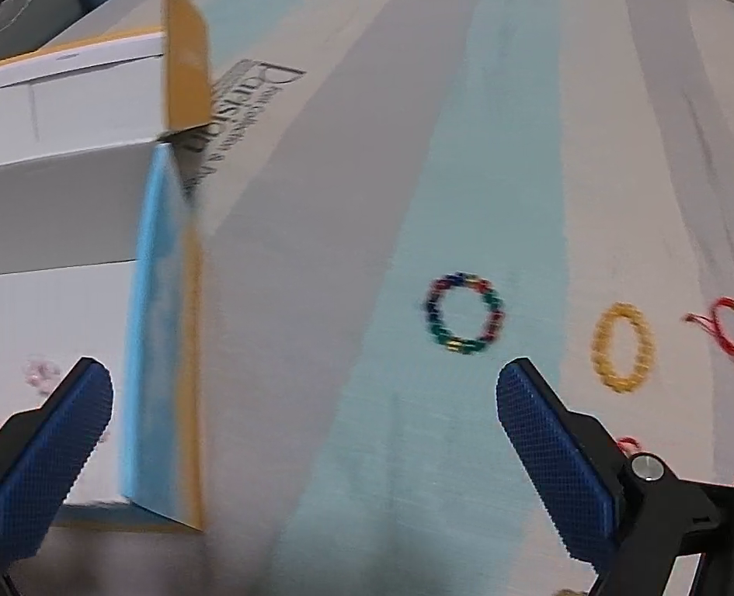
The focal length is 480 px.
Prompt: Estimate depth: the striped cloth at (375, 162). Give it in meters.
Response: Maybe 0.451 m.

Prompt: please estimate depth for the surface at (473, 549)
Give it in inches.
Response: Close to 10.5 in.

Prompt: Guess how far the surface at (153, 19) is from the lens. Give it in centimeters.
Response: Estimated at 65.0 cm.

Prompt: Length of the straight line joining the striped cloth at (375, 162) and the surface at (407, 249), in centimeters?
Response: About 11.2 cm, straight-line.

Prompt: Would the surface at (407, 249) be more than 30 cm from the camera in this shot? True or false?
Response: True.

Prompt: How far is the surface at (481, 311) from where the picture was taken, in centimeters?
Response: About 35.7 cm.

